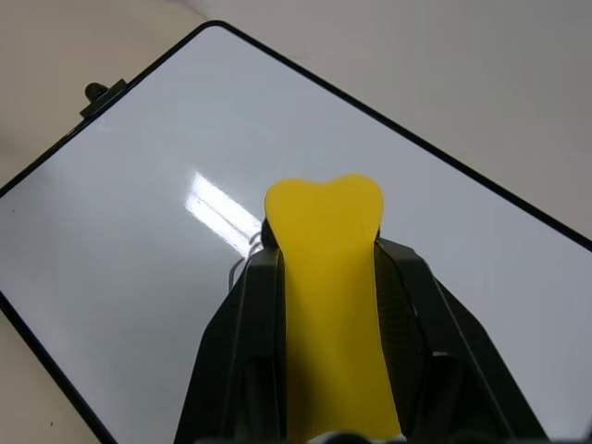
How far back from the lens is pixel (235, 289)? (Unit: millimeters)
78 mm
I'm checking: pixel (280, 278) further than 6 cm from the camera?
Yes
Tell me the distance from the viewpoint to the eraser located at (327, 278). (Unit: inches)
3.7 in
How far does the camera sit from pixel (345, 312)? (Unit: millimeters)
91 mm
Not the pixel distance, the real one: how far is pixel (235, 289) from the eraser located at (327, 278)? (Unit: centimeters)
2.7 cm
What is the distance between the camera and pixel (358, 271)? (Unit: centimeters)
9.6 cm
